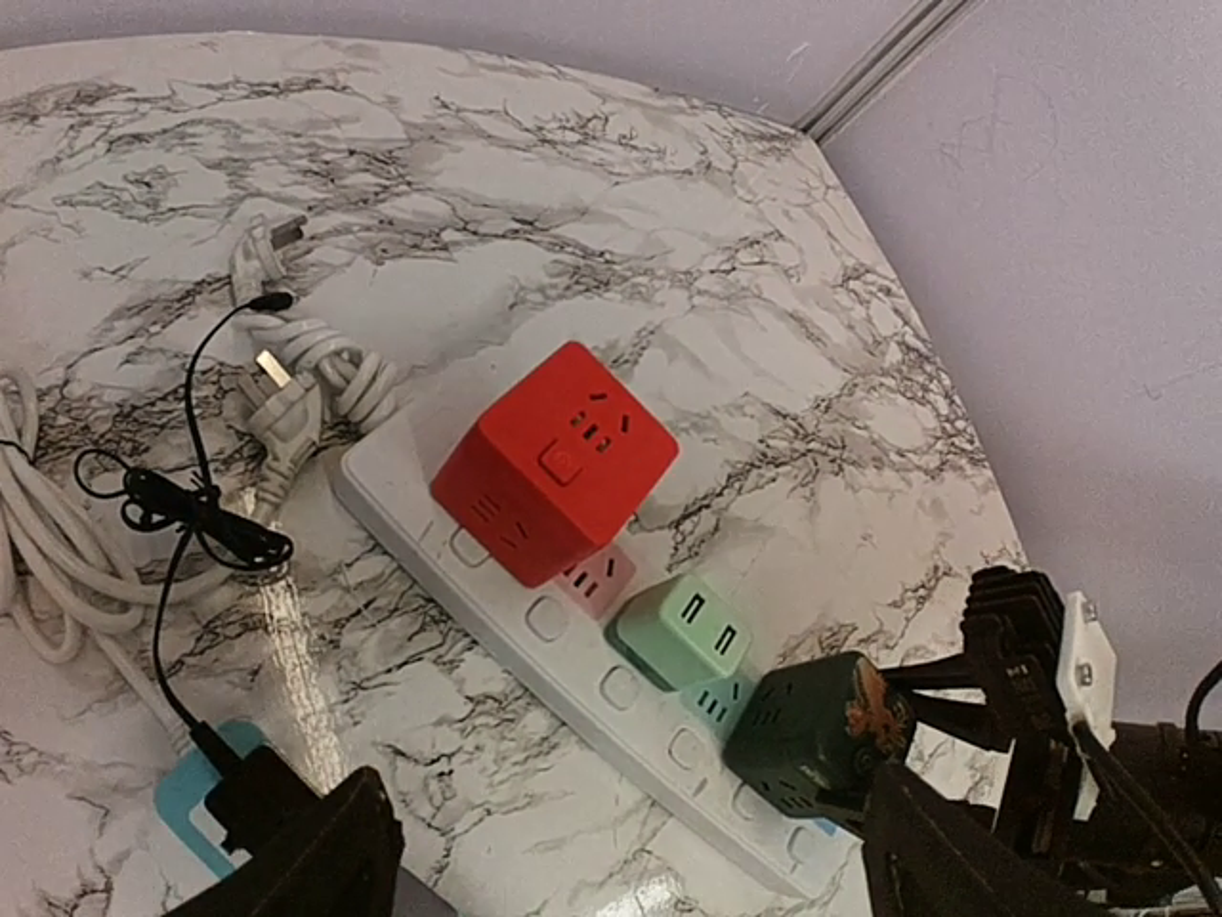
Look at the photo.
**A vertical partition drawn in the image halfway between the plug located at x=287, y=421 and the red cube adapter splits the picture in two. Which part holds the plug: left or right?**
Left.

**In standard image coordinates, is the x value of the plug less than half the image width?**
Yes.

